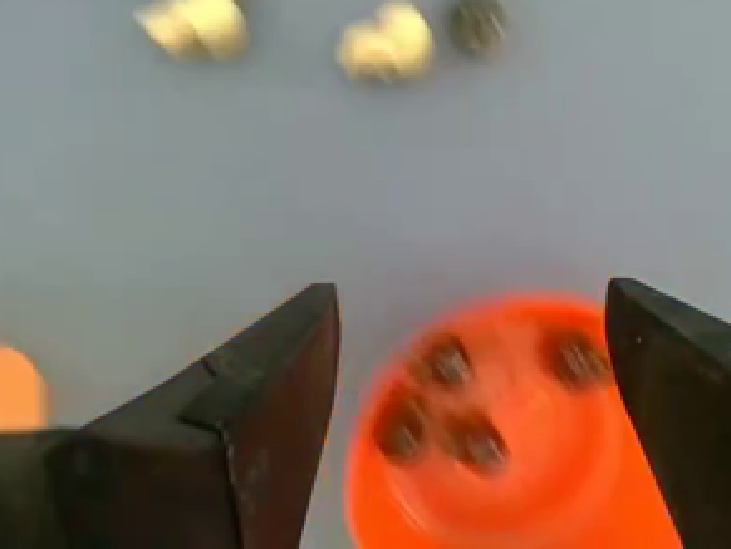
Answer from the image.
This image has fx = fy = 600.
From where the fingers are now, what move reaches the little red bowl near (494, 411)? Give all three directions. Right: 20 mm; down: 95 mm; forward: 93 mm
